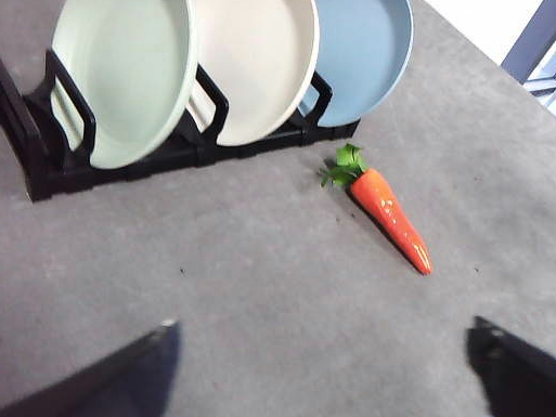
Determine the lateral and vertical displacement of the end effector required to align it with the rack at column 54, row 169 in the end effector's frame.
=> left by 25.5 cm, then down by 3.3 cm
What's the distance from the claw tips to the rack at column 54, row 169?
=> 42.8 cm
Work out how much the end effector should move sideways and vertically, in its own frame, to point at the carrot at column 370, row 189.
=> right by 5.0 cm, then down by 7.6 cm
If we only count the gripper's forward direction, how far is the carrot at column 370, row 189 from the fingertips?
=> 43.4 cm
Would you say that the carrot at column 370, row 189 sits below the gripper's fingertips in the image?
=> no
